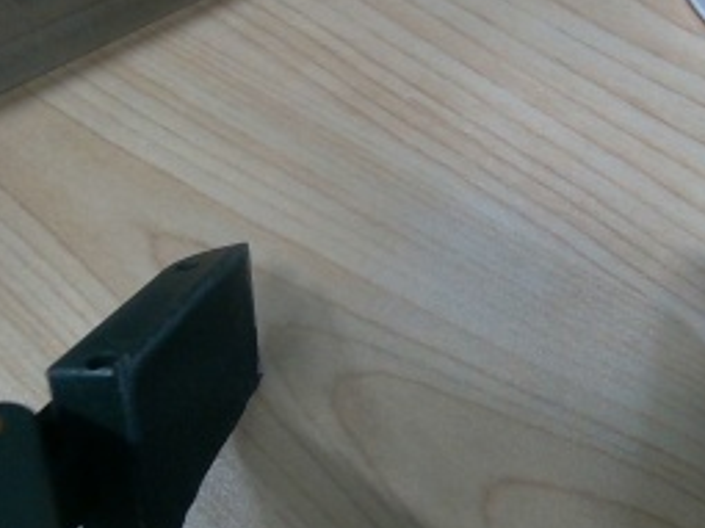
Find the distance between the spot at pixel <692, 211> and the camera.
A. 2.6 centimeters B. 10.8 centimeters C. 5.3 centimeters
B.
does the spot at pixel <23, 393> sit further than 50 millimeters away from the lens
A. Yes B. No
A.
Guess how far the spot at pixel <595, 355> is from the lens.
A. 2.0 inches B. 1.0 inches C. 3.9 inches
C.
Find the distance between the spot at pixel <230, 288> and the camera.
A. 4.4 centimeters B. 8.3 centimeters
B.
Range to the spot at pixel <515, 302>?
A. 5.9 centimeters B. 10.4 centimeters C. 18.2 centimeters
B.
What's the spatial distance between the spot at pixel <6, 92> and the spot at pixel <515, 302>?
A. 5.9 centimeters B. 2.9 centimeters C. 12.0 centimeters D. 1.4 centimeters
C.
